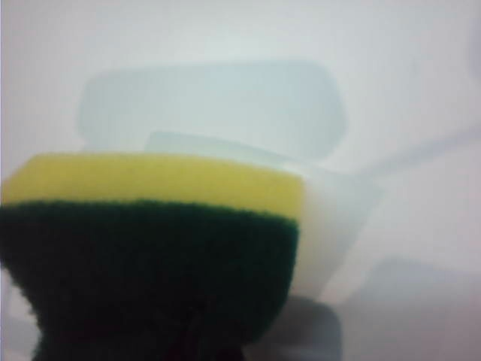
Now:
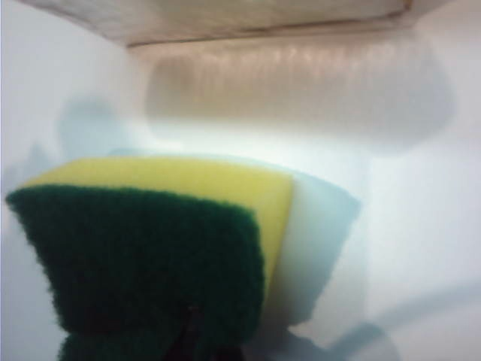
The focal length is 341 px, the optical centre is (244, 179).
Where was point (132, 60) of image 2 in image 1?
out of view
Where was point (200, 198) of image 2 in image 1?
moved
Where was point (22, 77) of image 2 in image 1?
out of view
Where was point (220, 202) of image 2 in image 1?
moved
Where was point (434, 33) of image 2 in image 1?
out of view
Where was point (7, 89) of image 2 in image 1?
out of view
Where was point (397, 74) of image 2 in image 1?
out of view
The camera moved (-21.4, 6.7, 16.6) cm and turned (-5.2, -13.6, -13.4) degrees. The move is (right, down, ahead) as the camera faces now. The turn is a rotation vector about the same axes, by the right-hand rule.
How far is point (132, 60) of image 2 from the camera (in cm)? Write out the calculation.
Match in image 1: out of view, so can't triangulate
Estimated depth ≈ 12.4 cm
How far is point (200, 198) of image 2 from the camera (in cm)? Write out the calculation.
Match in image 1: it moved, so can't triangulate
Estimated depth ≈ 7.9 cm
